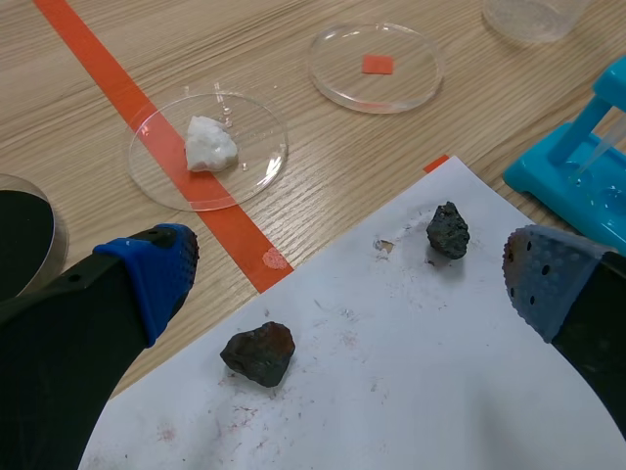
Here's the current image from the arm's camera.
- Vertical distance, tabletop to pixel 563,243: 9.2 centimeters
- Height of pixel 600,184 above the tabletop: 1.5 centimeters
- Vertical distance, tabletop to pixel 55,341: 10.2 centimeters
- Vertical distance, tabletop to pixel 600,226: 1.5 centimeters
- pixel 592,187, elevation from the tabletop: 1.5 centimeters
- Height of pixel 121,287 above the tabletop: 9.3 centimeters
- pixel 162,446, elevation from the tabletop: 0.0 centimeters
